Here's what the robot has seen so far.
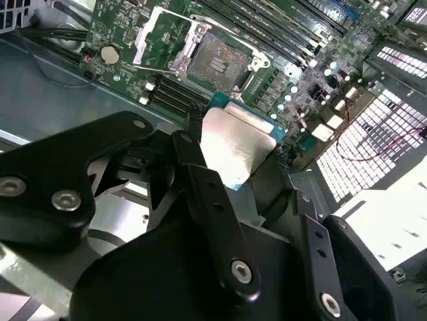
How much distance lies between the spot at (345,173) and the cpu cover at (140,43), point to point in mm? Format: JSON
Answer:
{"value_mm": 246}
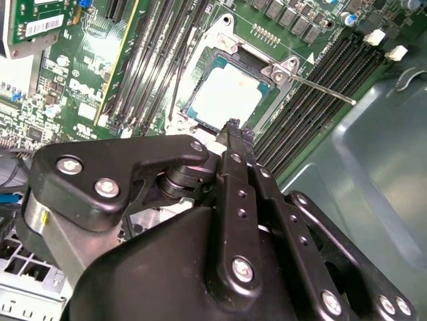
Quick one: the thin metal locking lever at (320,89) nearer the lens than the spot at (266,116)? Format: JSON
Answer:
{"value": true}
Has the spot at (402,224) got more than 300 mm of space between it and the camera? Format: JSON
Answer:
{"value": false}
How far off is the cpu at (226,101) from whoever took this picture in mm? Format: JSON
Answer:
{"value_mm": 202}
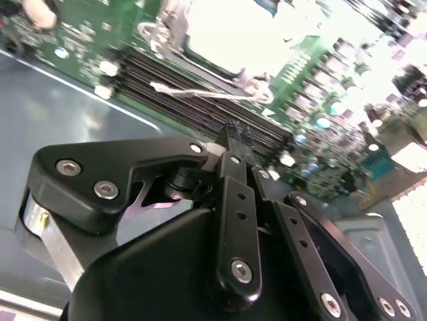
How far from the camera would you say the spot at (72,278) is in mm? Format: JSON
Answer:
{"value_mm": 64}
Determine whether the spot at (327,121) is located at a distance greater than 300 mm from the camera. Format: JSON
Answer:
{"value": false}
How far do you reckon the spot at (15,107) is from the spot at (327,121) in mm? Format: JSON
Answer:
{"value_mm": 211}
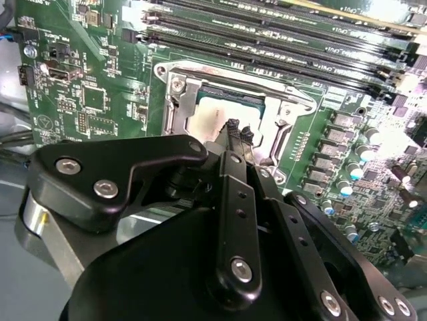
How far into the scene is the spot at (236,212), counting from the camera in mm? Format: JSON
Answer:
{"value_mm": 82}
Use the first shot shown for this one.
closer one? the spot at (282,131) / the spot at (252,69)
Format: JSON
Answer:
{"value": "spot at (282,131)"}
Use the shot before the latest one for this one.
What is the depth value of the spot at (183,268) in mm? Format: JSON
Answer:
{"value_mm": 64}
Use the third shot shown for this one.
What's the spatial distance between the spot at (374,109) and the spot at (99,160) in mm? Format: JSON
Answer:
{"value_mm": 188}
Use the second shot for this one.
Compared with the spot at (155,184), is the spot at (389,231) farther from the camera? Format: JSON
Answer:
{"value": true}
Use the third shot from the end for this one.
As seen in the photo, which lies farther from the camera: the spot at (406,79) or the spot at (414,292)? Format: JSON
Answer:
{"value": "spot at (406,79)"}
